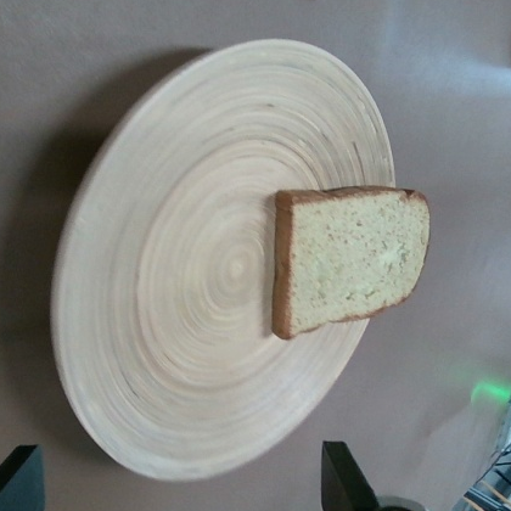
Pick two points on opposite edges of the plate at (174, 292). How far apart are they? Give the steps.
Real size ≈ 28.1 cm
Edges: (174, 480), (260, 41)
Apparent size = √((260 - 174)² + (480 - 41)²) = 447 px
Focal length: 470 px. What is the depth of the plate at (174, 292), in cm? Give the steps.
Depth = focal length × real size / apparent size = 470 × 28.1 / 447 = 29.5 cm
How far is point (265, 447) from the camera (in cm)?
38.4
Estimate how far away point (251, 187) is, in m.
0.327
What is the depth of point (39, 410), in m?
0.281
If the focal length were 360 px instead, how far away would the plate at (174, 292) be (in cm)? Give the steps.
Depth = focal length × real size / apparent size = 360 × 28.1 / 447 = 22.6 cm
